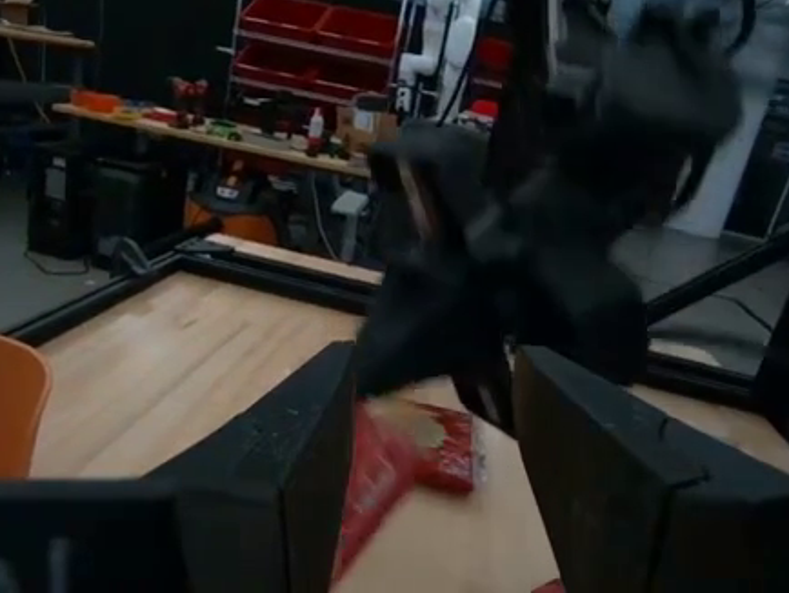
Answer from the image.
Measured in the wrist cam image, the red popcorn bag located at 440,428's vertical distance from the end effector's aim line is 23.4 cm down.
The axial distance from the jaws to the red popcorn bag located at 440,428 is 31.7 cm.
